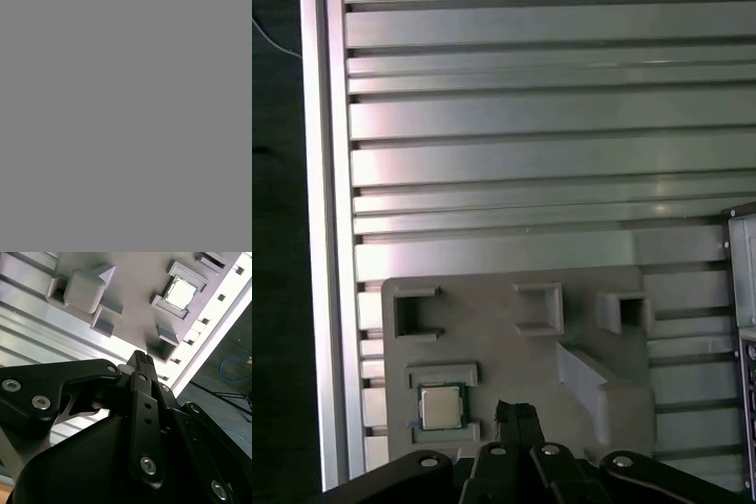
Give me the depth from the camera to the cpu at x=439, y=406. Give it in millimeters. 321
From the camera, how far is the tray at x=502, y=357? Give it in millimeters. 340
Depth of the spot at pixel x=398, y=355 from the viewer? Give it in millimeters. 334
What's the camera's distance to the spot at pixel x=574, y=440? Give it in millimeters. 342
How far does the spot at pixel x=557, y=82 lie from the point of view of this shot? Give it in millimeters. 361
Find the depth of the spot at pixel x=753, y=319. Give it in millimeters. 348
